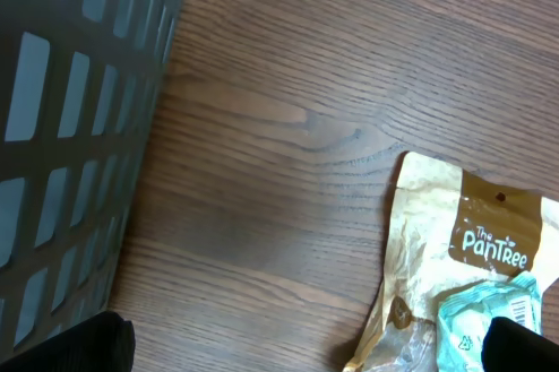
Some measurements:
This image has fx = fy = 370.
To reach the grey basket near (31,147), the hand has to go left.
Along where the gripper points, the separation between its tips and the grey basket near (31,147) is 1.3 in.
